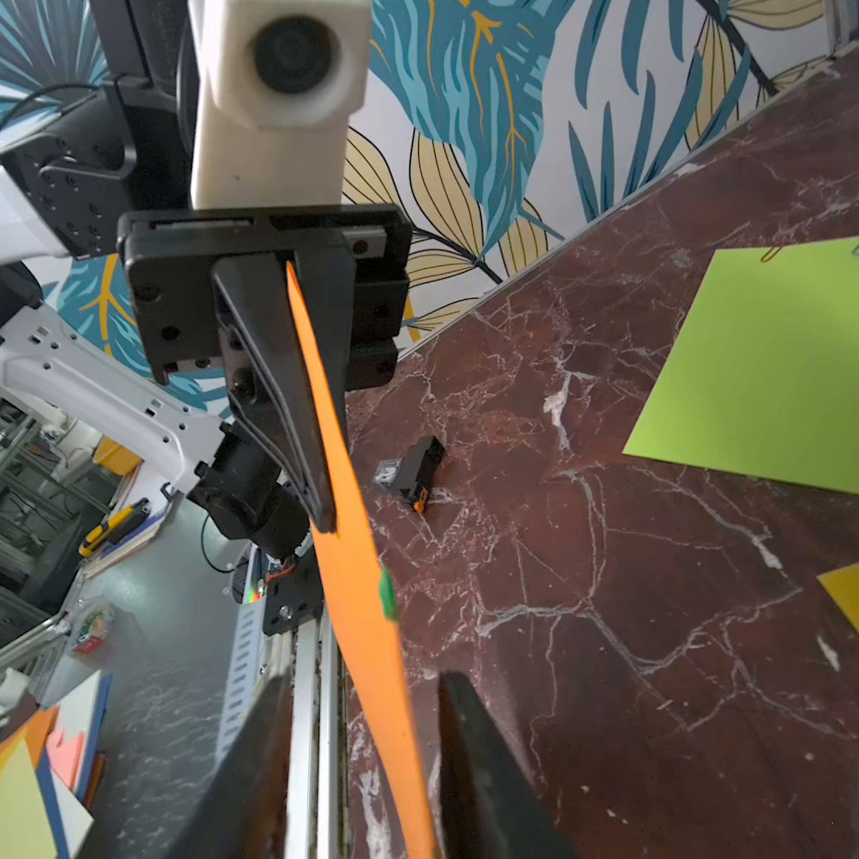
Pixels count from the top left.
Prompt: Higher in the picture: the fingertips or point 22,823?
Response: The fingertips are higher in the picture.

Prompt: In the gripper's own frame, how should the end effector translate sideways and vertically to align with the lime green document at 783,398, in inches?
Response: It's 11.0 in right and 1.7 in down in the gripper's frame.

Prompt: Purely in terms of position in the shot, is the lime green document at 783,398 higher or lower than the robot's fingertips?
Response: The lime green document at 783,398 is higher in the shot.

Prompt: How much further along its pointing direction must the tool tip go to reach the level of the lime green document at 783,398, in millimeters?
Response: The lime green document at 783,398 is 236 mm ahead.

